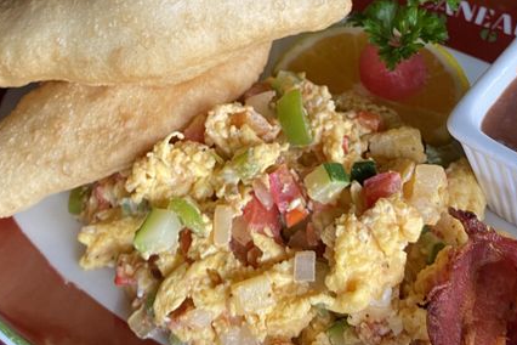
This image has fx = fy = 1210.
What depth does the camera see the orange slice at (345, 74) at?
a) 434 mm
b) 715 mm
a) 434 mm
Where along the depth axis is the scrambled egg with vegetables, counting from the camera?
a) 722 mm
b) 386 mm
b) 386 mm
How far off is the scrambled egg with vegetables at (285, 243) from the orange slice at (345, 74)?
a) 73 mm
b) 33 mm
a) 73 mm
Tell me the distance from the camera to point (250, 209).
a) 604 mm
b) 244 mm
c) 952 mm
d) 384 mm
d) 384 mm
Tell me how far into the scene point (114, 29) sits, measured from the camera.
a) 380 mm
b) 239 mm
a) 380 mm
